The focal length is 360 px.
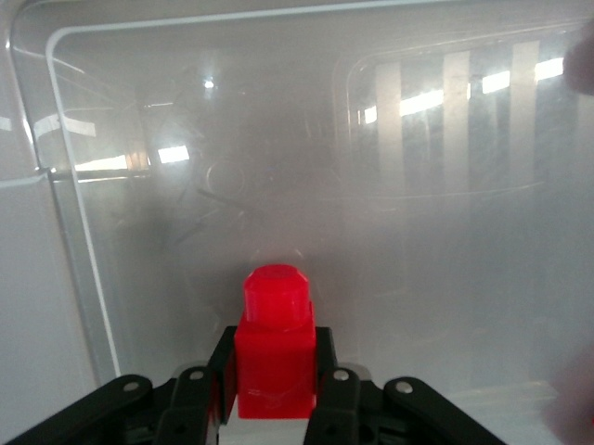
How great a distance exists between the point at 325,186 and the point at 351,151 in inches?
0.75

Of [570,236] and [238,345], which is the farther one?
[570,236]

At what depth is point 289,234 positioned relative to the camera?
16.3 centimetres

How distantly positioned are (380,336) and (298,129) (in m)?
0.105

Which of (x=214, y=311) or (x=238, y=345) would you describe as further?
(x=214, y=311)

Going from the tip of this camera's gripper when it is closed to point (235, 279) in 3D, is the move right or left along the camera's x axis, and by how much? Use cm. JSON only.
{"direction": "left", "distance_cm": 2.0}

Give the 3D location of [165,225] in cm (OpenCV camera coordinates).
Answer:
(-6.1, 0.0, 16.2)

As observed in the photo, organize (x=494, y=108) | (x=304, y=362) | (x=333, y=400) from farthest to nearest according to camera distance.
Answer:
(x=494, y=108), (x=304, y=362), (x=333, y=400)

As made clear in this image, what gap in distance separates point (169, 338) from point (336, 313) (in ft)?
0.267

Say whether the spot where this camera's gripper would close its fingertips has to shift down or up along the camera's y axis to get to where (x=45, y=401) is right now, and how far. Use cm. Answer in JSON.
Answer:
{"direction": "down", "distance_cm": 2.5}

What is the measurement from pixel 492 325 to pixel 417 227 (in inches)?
2.53

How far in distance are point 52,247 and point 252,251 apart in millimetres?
91

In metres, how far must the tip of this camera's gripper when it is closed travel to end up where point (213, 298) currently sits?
0.042

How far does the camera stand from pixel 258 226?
6.40 inches

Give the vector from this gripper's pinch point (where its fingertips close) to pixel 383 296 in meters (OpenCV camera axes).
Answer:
(0.050, -0.029, 0.006)

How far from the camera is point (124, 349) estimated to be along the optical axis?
0.174 meters

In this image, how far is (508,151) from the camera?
0.159 meters

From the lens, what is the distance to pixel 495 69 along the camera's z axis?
152 millimetres

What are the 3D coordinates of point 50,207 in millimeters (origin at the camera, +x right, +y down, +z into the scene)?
(-111, -9, 158)

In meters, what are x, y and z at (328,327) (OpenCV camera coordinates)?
(0.012, 0.044, 0.158)

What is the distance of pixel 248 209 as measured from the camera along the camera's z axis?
0.528 feet

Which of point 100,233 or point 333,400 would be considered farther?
point 100,233

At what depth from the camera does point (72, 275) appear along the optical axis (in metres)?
0.166

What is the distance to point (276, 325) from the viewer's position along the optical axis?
0.451ft

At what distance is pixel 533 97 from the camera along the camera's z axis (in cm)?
15.4

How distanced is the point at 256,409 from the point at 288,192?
0.089m

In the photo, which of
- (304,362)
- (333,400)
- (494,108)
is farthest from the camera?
(494,108)
